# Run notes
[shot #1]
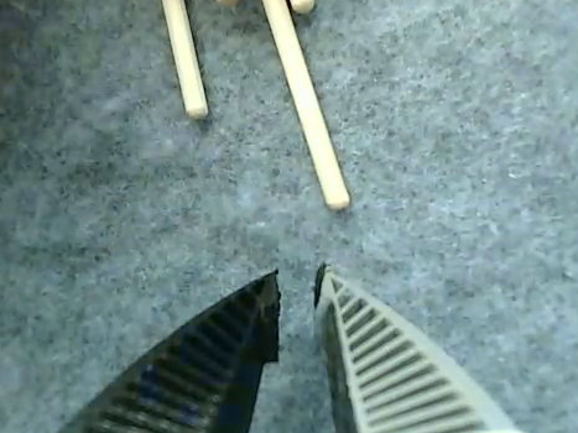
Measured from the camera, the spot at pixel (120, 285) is 14.9 cm away.
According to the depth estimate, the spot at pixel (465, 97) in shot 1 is 13.2 cm from the camera.
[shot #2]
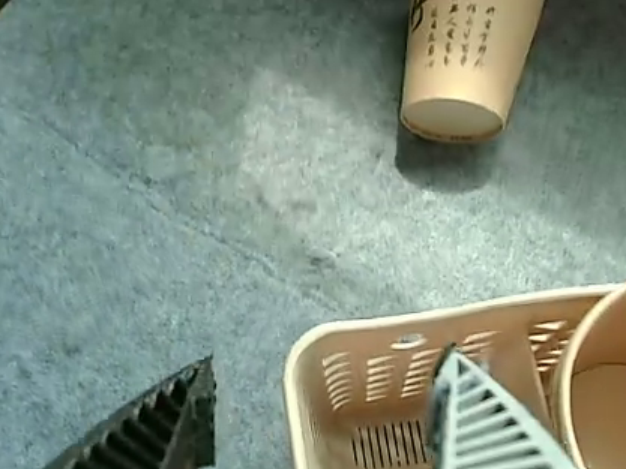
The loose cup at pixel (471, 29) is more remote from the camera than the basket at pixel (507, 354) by 12.3 cm.
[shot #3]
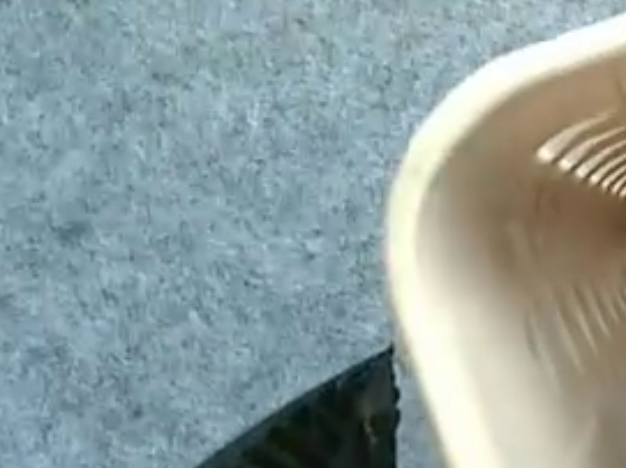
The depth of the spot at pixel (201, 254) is 27.5 cm.
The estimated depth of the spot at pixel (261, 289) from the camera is 26.9 cm.
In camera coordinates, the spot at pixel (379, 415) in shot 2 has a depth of 33.1 cm.
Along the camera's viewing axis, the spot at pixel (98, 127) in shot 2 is 41.2 cm out.
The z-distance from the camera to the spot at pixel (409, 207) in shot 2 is 38.0 cm.
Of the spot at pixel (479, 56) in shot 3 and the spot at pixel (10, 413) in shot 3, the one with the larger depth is the spot at pixel (10, 413) in shot 3.
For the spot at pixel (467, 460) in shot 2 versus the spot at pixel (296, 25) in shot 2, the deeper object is the spot at pixel (296, 25) in shot 2.
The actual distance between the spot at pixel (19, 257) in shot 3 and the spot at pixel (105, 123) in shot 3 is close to 4.4 cm.
